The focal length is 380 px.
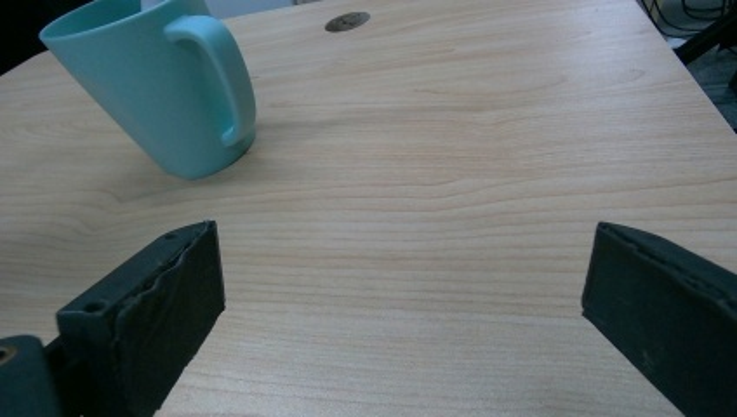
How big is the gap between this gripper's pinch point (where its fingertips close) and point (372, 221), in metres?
0.079

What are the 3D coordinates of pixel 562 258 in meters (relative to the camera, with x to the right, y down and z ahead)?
(0.080, 0.020, 0.154)

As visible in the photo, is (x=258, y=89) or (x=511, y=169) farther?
(x=258, y=89)

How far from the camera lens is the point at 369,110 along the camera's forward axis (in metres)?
0.265

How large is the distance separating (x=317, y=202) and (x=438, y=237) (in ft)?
0.237

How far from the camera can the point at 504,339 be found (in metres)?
0.136

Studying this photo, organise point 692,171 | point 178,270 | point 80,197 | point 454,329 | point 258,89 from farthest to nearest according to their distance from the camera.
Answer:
1. point 258,89
2. point 80,197
3. point 692,171
4. point 454,329
5. point 178,270

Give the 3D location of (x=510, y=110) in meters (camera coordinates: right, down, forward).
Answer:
(0.087, -0.060, 0.231)

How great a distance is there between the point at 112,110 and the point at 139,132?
0.059 ft

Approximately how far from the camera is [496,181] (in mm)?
192

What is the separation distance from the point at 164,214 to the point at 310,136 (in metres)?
0.105

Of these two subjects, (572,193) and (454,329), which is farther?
(572,193)

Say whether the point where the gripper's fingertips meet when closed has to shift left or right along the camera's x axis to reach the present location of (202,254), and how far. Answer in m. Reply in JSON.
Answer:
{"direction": "left", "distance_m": 0.044}

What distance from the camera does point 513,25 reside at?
31.0 centimetres

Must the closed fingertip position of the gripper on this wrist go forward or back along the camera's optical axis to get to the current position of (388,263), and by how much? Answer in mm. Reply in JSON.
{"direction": "forward", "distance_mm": 59}

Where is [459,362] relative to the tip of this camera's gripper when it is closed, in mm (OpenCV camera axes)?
(24, 48, 22)

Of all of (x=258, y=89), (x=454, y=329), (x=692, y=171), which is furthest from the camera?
(x=258, y=89)

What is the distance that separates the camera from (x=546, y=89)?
238 millimetres

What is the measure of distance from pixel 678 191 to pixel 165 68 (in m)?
0.252

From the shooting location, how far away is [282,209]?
213 mm

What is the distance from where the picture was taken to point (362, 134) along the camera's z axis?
247 mm

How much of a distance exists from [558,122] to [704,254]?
0.099 metres

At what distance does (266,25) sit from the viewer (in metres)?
0.451

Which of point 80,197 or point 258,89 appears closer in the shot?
point 80,197

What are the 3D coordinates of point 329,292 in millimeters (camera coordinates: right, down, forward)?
(-17, 37, 167)

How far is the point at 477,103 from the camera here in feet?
0.799

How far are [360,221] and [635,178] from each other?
0.131 metres
